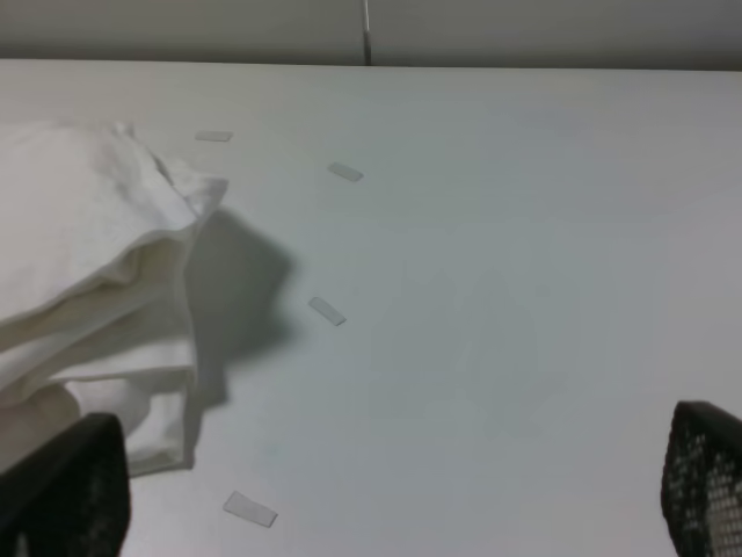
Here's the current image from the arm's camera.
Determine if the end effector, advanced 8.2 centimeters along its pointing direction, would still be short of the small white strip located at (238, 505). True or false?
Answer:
True.
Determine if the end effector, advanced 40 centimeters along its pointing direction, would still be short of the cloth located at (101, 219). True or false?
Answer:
False.
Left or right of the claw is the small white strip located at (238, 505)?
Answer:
left
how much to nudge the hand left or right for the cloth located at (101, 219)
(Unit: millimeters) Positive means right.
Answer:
-130
